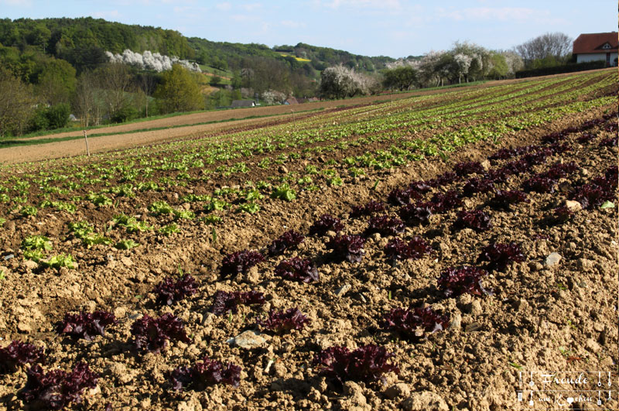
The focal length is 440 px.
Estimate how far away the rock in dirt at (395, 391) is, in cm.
370.3
